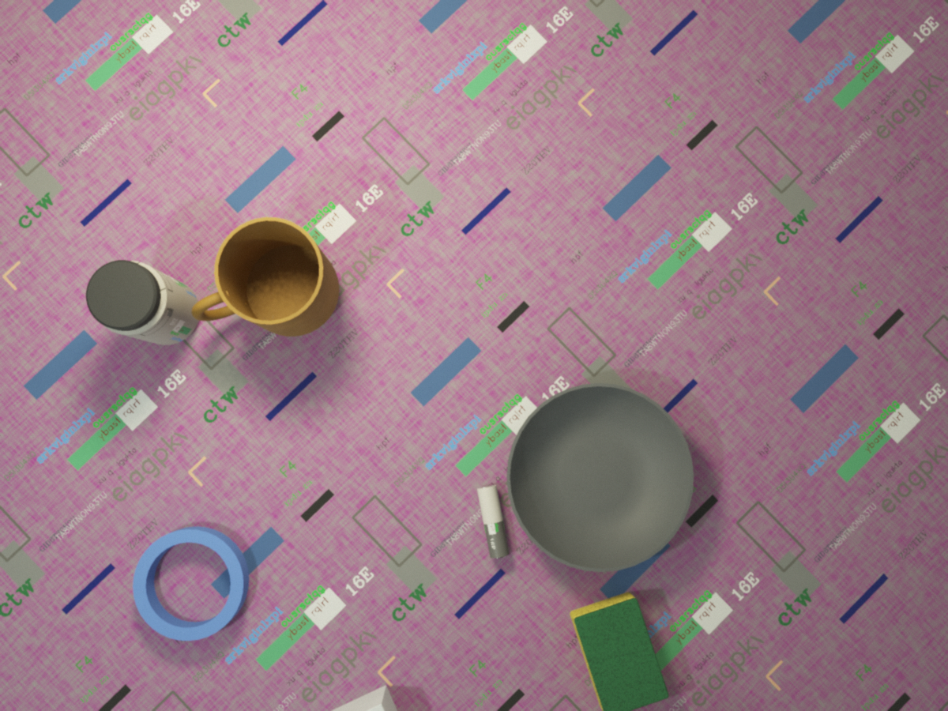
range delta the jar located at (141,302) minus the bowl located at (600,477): -124 mm
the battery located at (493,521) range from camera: 860 mm
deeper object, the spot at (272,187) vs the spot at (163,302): the spot at (272,187)
